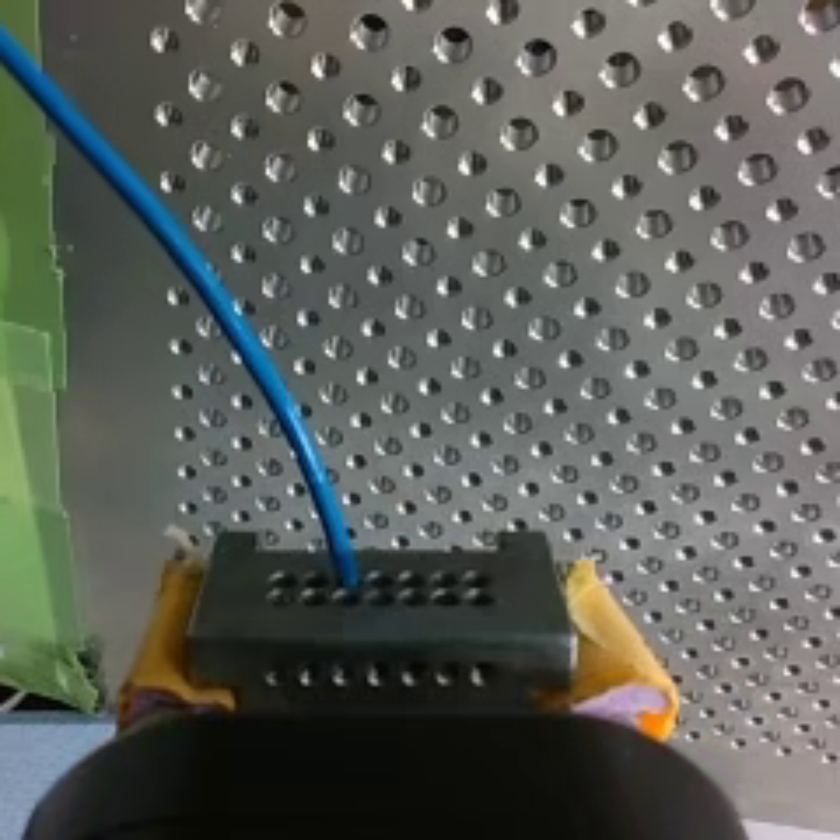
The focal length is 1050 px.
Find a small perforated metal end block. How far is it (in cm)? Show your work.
Position in the image: (446, 638)
Edges: (194, 621), (568, 621)
Apparent size = 568 - 194 = 374 px
Real size ~ 4.0 cm
Depth = focal length * real size / apparent size = 1050 * 4.0 / 374 = 11.2 cm
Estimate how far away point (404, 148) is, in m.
0.276
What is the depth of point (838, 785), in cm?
47.7
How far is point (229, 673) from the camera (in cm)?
11.2
